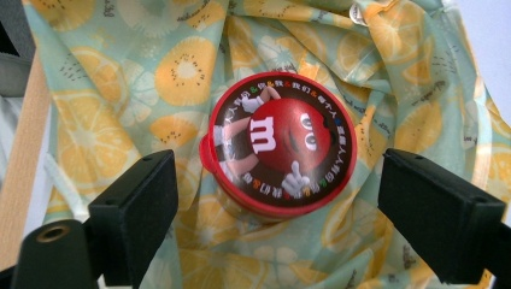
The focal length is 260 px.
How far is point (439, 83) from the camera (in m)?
0.149
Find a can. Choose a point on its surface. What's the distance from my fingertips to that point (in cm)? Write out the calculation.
Where the fingertips would meet: pixel (275, 159), depth ≈ 11.2 cm
Can: pixel (277, 149), depth ≈ 10.6 cm
Forward = object depth − fingertip depth = 10.6 − 11.2 = -0.6 cm
Right of the fingertips ≈ 0.0 cm
Down from the fingertips ≈ -0.4 cm
Total distance = √(forward² + right² + down²) = √((-0.6)² + 0.0² + (-0.4)²) = 0.7 cm
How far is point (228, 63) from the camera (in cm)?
18.8
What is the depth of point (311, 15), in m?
0.177
